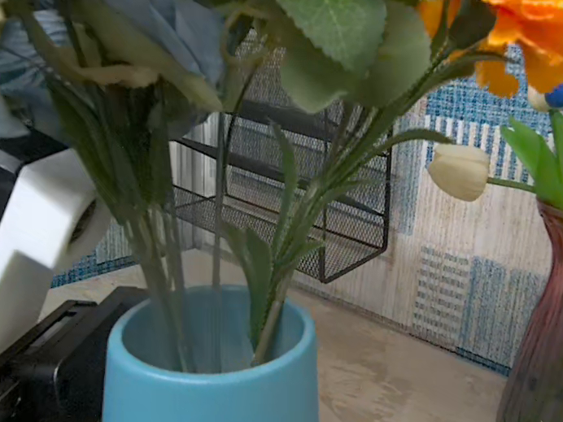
What depth would a depth sensor at the camera report for point (236, 389)? Don't use digits. one hundred seventy millimetres
Point (32, 231) is how far from the camera? Don't use digits. one hundred eighty-one millimetres
What depth would a depth sensor at the camera report for point (191, 27)? Don't use digits. one hundred thirty-eight millimetres
